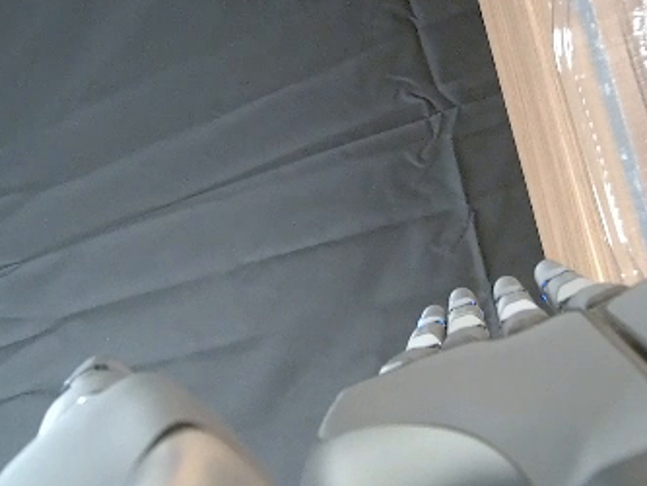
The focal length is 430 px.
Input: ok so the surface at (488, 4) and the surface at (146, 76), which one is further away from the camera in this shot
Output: the surface at (146, 76)
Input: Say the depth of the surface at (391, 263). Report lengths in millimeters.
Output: approximately 509 mm
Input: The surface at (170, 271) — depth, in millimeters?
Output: approximately 600 mm
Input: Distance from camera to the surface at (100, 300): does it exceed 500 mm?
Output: yes
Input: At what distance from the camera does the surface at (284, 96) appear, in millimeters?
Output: approximately 568 mm
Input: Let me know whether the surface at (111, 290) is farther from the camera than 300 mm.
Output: yes
